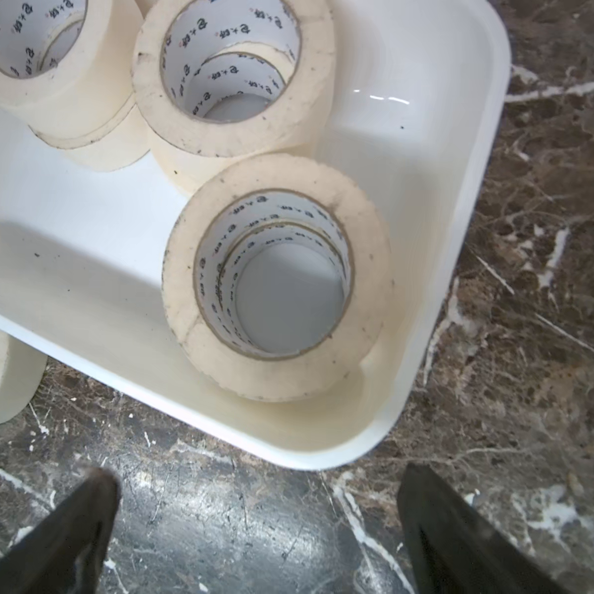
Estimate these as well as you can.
Seen from the camera, the roll located at 280,199 lies at a depth of 0.176 m.
In the camera picture, the vertical way to aim at the roll located at 280,199 is up.
The TCP must translate sideways to align with the roll located at 280,199, by 0.009 m right.
